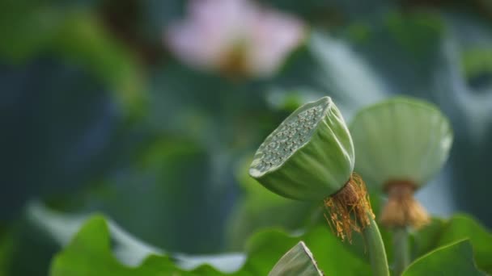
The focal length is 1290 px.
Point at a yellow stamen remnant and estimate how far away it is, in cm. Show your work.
Pixel: (349, 208)
Endpoints: (341, 240), (358, 175)
Span in pixels = sqrt((358 - 341)^2 + (240 - 175)^2) = 67 px
True span: about 3.3 cm
Depth = focal length * true span / span in pixels = 1290 * 3.3 / 67 = 63.5 cm
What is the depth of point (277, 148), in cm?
61.7
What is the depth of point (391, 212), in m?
0.71
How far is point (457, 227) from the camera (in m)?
0.74
